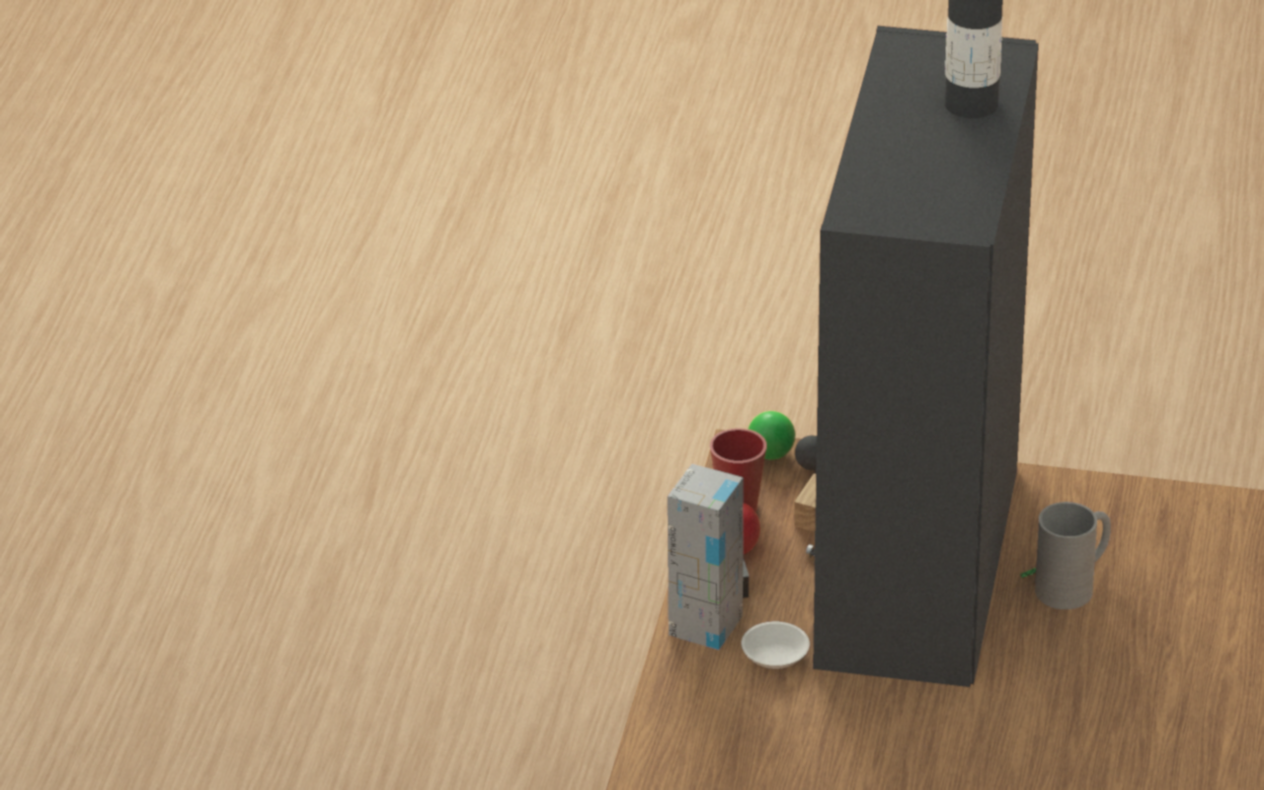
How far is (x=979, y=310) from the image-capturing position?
4732 mm

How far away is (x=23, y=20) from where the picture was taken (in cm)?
739.8

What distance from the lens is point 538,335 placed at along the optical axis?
21.865 feet

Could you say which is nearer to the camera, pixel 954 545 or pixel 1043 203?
pixel 954 545

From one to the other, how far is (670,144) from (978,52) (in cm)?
226.9

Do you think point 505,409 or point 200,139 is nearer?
point 505,409

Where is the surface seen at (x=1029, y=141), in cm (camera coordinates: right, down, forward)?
(45.0, -28.7, 501.5)

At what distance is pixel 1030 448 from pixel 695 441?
1.594 ft

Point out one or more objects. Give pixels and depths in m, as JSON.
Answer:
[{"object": "mug", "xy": [1068, 553], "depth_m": 5.106}, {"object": "box", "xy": [705, 556], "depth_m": 5.030}]

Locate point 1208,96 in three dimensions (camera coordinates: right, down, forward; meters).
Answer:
(0.932, -0.483, 7.168)

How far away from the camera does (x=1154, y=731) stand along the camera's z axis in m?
4.983

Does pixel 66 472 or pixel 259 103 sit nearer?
pixel 66 472

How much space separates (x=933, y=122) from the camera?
4873mm

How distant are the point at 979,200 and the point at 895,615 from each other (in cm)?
52.9

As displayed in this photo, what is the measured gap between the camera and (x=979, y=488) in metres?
4.875

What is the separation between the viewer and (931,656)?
5.030 meters

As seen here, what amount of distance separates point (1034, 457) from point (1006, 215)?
5.350 feet

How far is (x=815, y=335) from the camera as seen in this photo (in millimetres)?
6656
